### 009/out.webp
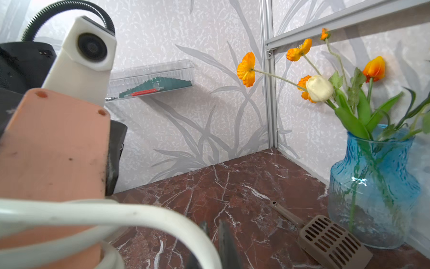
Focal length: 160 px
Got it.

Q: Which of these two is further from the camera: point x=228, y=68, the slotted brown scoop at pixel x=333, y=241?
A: point x=228, y=68
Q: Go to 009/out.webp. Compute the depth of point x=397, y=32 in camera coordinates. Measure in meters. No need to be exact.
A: 0.28
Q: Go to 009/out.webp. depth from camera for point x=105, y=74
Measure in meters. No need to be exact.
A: 0.14
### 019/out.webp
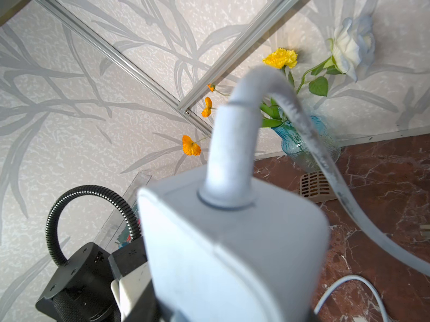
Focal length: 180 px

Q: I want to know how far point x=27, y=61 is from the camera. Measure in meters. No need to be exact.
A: 0.58
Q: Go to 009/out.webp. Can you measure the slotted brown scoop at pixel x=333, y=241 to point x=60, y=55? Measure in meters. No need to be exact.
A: 0.46
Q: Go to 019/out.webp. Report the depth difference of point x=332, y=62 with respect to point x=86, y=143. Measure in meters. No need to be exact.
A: -0.34
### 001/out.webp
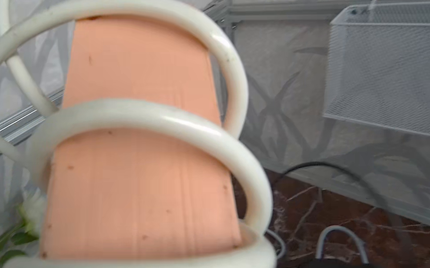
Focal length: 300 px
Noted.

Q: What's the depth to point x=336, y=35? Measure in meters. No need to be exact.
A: 0.62
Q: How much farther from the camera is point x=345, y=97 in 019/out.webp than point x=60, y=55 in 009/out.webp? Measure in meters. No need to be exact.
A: 0.31
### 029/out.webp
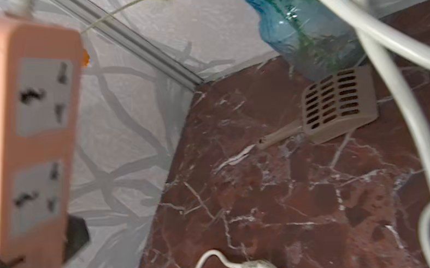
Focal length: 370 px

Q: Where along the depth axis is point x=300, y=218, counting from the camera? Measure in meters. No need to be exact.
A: 0.49
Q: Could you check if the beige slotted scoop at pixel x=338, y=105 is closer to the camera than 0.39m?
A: No
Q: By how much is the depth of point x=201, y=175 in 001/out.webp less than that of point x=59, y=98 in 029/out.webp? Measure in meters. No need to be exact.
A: 0.11
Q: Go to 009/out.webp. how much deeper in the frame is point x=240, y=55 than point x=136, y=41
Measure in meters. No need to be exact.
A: 0.08
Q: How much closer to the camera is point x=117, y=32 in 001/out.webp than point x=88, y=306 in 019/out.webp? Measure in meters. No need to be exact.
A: 0.10
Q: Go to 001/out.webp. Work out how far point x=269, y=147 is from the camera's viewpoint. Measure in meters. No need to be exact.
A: 0.95
